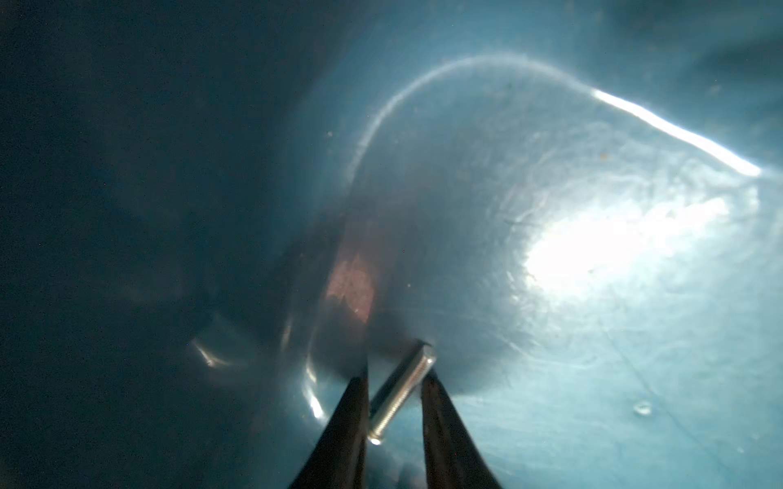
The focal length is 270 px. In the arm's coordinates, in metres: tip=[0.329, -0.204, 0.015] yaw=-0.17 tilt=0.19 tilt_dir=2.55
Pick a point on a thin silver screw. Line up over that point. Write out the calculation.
Thin silver screw: at (425, 357)
Spot straight below the gripper: (393, 391)
Error right in the picture ≈ 0.010 m
Error up in the picture ≈ 0.016 m
Picture right, in the arm's axes = (cos(yaw), sin(yaw)) = (cos(-0.17), sin(-0.17)) = (0.986, -0.169)
Picture up, in the arm's axes = (-sin(yaw), cos(yaw)) = (0.169, 0.986)
Move = error right · picture right + error up · picture up = 0.010 · (0.986, -0.169) + 0.016 · (0.169, 0.986) = (0.013, 0.014) m
New position = tip + move = (0.329, -0.204) + (0.013, 0.014) = (0.342, -0.190) m
Length of the move = √(0.013² + 0.014²) = 0.019 m
Lined up before moving (within 0.02 m)? 0.019 < 0.02, so yes
